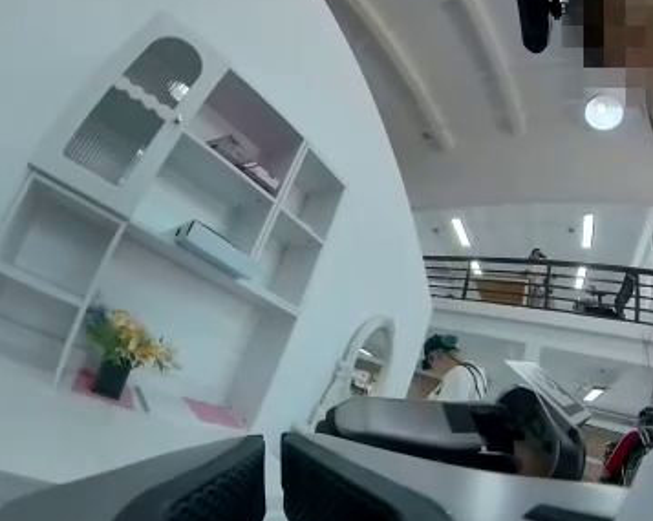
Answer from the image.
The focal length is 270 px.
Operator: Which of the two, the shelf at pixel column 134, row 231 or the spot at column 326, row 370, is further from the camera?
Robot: The spot at column 326, row 370.
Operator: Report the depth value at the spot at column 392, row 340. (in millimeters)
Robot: About 2048 millimeters.
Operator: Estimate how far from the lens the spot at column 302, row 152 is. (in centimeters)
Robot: About 110.4 centimeters.
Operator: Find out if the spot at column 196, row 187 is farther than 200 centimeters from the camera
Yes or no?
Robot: No.
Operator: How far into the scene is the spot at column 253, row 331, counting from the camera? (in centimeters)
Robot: About 117.6 centimeters.
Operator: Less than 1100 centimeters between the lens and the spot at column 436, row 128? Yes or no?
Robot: Yes.
